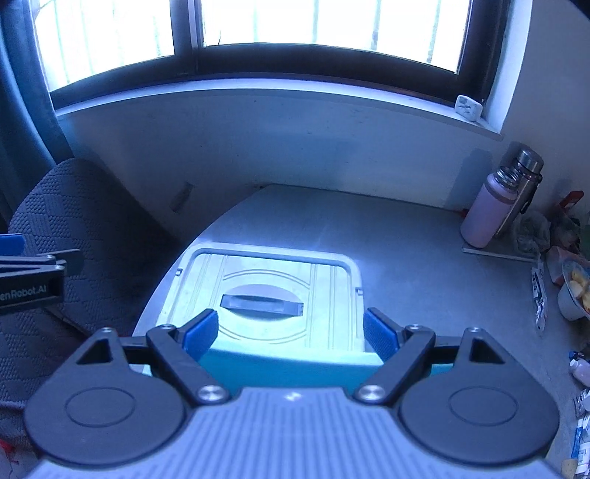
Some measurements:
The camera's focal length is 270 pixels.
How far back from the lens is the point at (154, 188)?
73.2 cm
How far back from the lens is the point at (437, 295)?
46.1 cm
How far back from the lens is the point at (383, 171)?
58.6 cm
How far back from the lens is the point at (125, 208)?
74.1 cm
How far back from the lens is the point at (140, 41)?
51.4 cm
